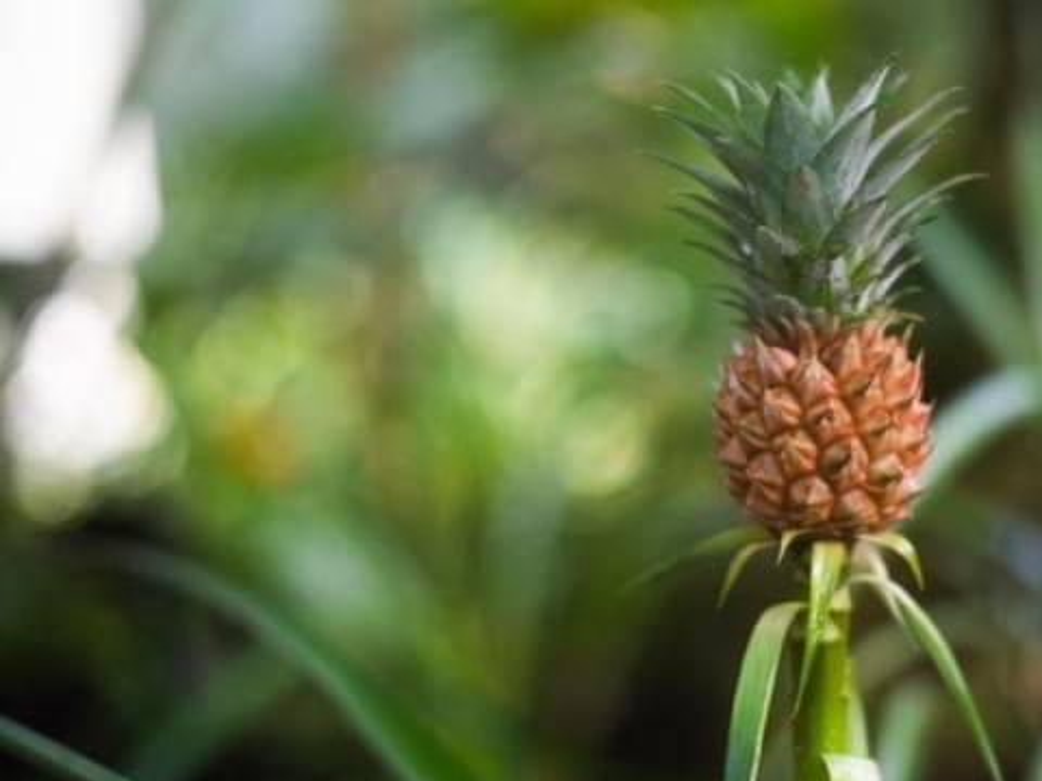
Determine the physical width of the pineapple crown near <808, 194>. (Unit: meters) ~0.130 m.
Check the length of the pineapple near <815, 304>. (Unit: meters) ~0.204 m.
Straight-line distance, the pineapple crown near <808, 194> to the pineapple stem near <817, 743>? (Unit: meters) ~0.251 m.
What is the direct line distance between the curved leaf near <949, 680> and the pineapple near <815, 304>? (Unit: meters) ~0.179 m.
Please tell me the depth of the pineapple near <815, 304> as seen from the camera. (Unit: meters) ~0.977 m.
